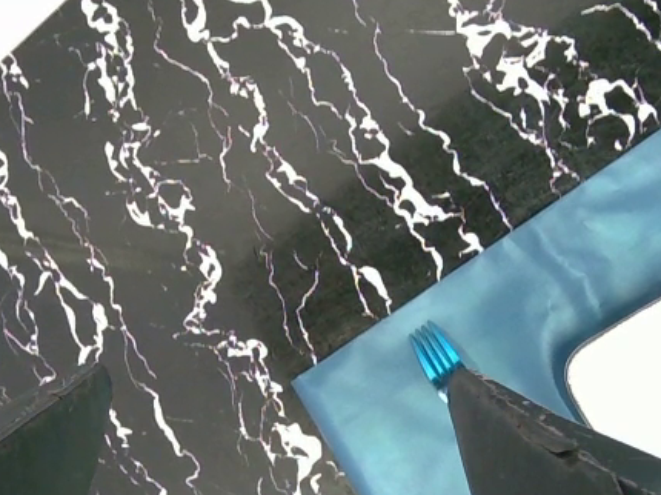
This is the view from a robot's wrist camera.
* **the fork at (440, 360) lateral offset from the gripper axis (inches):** right 4.0
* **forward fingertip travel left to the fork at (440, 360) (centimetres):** 14.5
